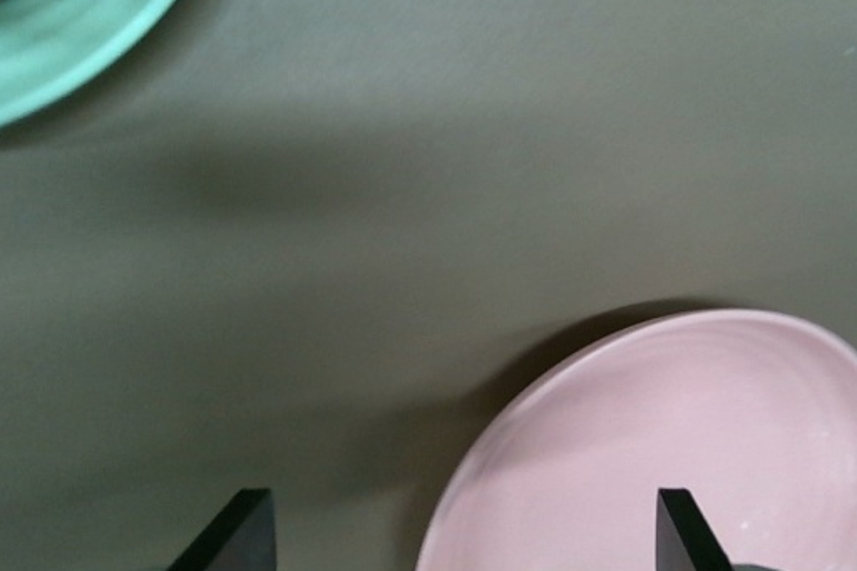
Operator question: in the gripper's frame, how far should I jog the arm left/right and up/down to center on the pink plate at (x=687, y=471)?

81 mm right, 29 mm down

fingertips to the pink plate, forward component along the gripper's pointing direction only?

~88 mm

